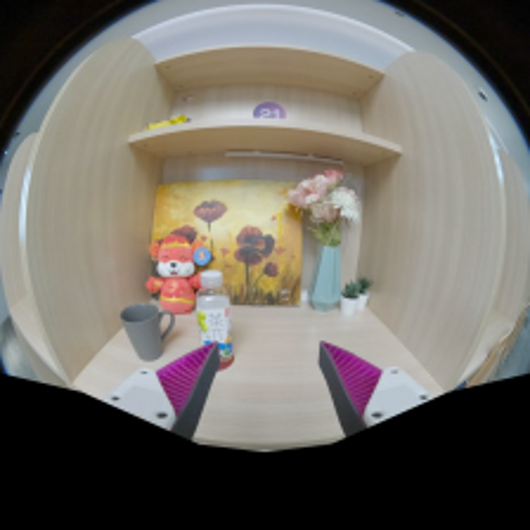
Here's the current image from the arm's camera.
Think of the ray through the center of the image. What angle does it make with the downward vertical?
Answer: About 76°.
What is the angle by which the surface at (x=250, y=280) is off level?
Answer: About 78°.
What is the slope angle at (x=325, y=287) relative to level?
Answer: About 85°.
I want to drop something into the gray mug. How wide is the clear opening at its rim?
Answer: About 9 centimeters.
